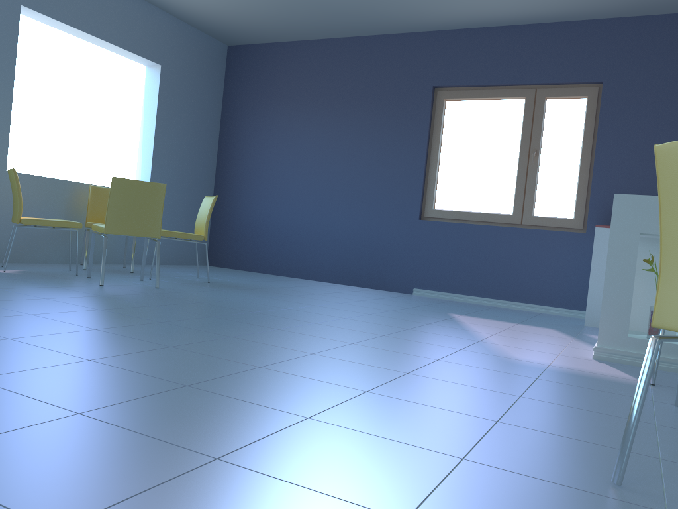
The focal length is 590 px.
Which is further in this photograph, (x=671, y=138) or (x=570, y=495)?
(x=671, y=138)

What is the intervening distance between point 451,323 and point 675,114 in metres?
2.65

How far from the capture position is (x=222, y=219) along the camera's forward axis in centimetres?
662

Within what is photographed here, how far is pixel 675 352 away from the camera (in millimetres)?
2684

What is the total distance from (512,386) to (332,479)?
114 cm

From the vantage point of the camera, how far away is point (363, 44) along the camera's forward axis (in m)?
5.88

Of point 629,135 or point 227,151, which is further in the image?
point 227,151

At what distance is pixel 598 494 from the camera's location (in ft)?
3.78

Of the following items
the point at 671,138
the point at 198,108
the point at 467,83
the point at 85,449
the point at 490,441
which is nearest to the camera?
the point at 85,449

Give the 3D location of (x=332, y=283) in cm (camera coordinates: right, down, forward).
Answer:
(-6, 30, 590)

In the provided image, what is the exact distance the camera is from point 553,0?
4639 millimetres

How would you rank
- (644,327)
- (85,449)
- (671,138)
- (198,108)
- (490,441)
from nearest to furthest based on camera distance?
(85,449)
(490,441)
(644,327)
(671,138)
(198,108)

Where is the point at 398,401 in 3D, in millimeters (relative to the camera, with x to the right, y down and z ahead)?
(172, 422, 1682)

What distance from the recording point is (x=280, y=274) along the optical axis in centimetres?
625

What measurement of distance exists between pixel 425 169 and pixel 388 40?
1.34 metres

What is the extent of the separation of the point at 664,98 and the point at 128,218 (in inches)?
164

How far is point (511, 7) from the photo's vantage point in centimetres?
486

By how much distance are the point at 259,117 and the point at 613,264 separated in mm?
4493

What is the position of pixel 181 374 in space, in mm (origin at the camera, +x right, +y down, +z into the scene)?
(-467, 355, 1737)

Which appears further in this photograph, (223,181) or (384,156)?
(223,181)

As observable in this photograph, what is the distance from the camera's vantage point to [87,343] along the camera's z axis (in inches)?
79.7

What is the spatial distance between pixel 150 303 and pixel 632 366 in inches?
96.2

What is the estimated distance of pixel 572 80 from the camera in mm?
4981
